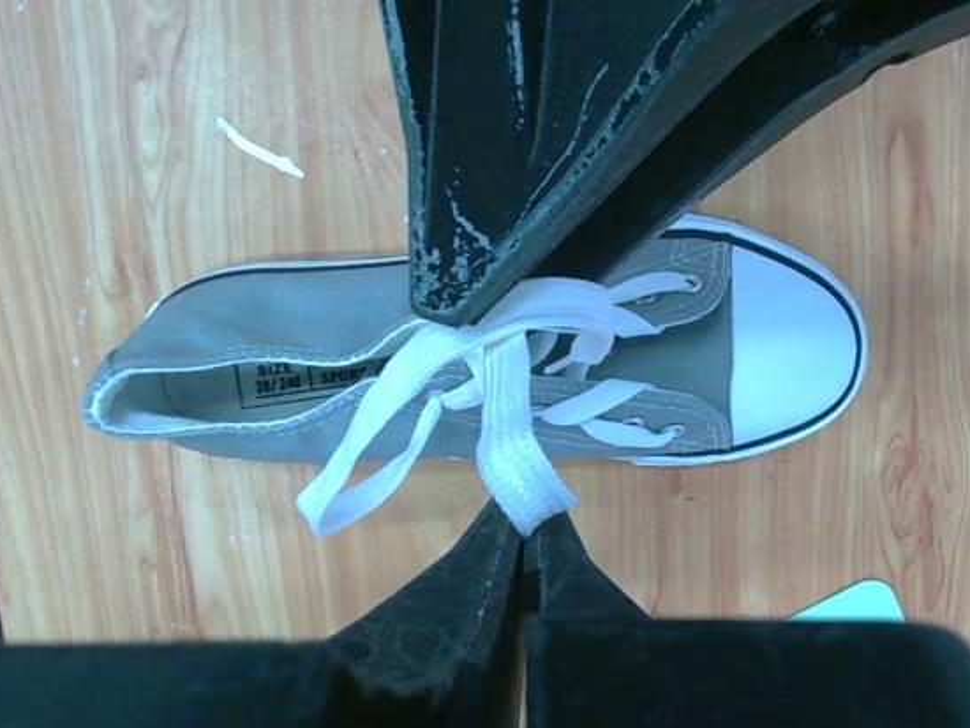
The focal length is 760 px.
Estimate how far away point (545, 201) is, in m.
0.114
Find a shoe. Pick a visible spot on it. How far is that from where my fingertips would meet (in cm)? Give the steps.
Where the fingertips would meet: at (528, 510), depth: about 14.9 cm
Shoe: at (678, 365), depth: about 25.4 cm
Ahead = object depth - fingertip depth = 25.4 - 14.9 = 10.5 cm
Right of the fingertips: about 4.6 cm
Down from the fingertips: about -3.6 cm
Distance = sqrt(ahead^2 + right^2 + down^2) = sqrt(10.5^2 + 4.6^2 + (-3.6)^2) = 12.0 cm
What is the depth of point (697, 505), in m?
0.312
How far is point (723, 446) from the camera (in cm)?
27.0
